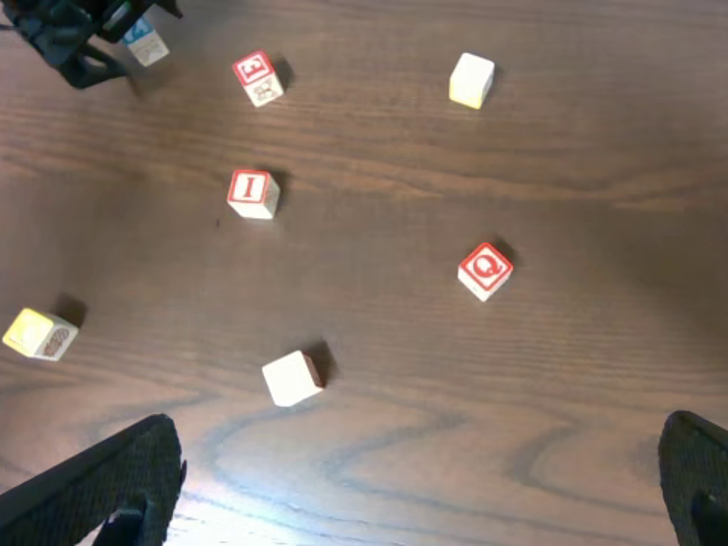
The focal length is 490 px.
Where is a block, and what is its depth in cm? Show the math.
Pixel: (486, 267)
Edges: (468, 287), (501, 254)
Size in pixels = √((501 - 468)² + (287 - 254)²) = 47 px
Real size ≈ 3.6 cm
Depth = focal length × real size / size in pixels = 490 × 3.6 / 47 = 37.5 cm
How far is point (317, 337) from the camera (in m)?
0.395
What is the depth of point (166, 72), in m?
0.480
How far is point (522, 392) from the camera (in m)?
0.374
